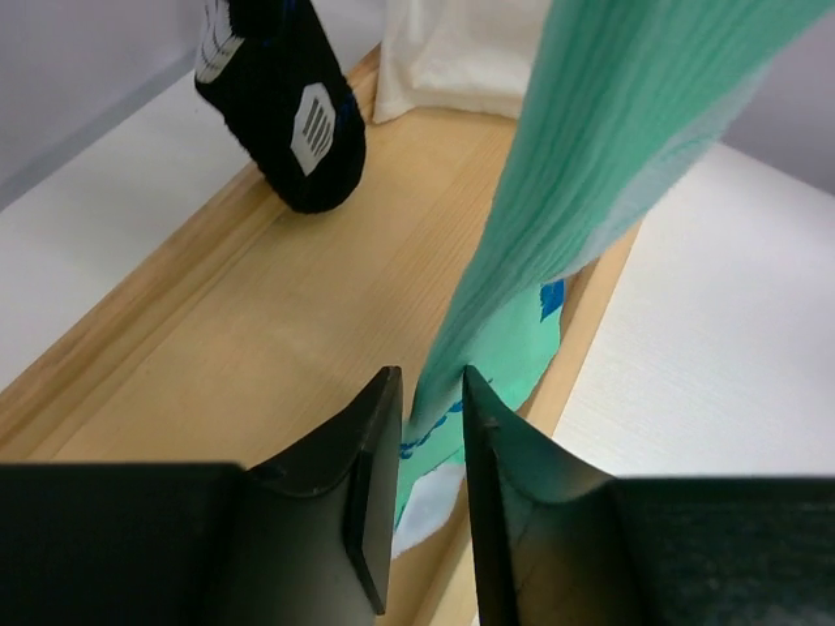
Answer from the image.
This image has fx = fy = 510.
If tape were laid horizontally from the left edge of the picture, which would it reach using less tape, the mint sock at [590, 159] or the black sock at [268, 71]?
the black sock
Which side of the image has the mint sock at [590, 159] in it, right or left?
right
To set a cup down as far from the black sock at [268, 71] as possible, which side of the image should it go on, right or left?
right
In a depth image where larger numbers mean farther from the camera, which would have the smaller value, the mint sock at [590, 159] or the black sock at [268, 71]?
the mint sock
